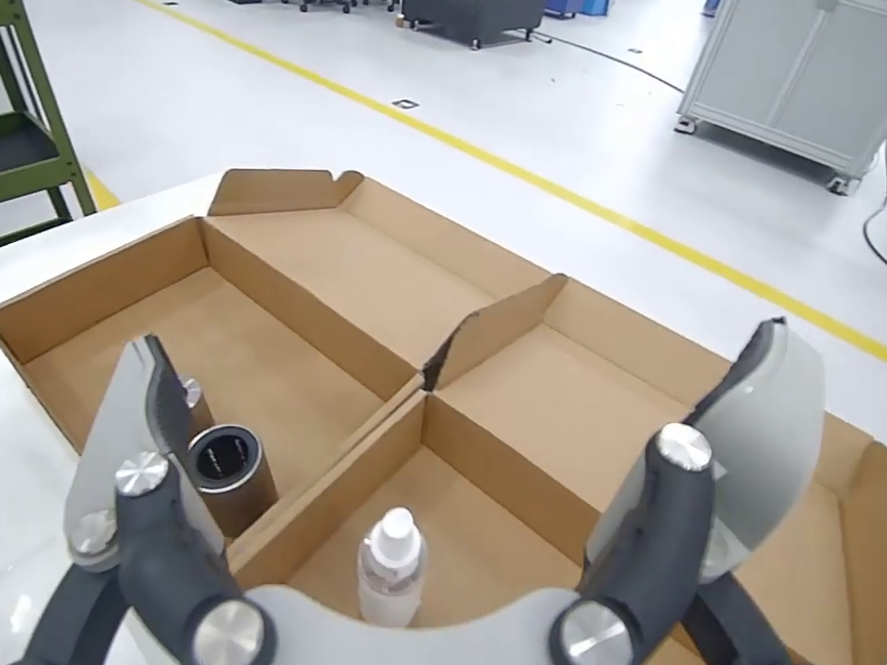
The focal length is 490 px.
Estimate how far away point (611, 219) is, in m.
1.834
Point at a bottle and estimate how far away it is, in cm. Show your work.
Location: (390, 566)
Edge pixels: (356, 567), (426, 567)
Apparent size = 426 - 356 = 70 px
Physical size ≈ 3.7 cm
Distance from the camera = focal length · physical size / apparent size = 490 · 3.7 / 70 = 25.9 cm
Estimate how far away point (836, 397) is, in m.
1.287
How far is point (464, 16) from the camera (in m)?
3.351
